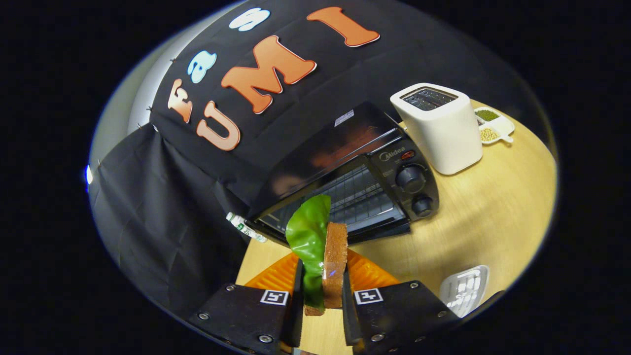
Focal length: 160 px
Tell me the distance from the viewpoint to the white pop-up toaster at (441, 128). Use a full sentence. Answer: The scene depth at the white pop-up toaster at (441, 128) is 0.184 metres.
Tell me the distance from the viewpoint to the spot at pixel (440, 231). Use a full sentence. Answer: The scene depth at the spot at pixel (440, 231) is 0.204 metres.
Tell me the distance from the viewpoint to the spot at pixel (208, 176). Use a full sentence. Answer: The scene depth at the spot at pixel (208, 176) is 0.884 metres.
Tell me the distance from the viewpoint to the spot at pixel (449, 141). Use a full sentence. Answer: The scene depth at the spot at pixel (449, 141) is 0.192 metres.
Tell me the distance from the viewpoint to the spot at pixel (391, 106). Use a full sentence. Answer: The scene depth at the spot at pixel (391, 106) is 0.488 metres.
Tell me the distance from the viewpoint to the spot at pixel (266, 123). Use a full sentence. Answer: The scene depth at the spot at pixel (266, 123) is 0.618 metres.
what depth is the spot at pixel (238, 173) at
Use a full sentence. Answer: The camera is separated from the spot at pixel (238, 173) by 0.873 metres.
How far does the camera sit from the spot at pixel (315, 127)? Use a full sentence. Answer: The distance from the camera to the spot at pixel (315, 127) is 0.611 metres.
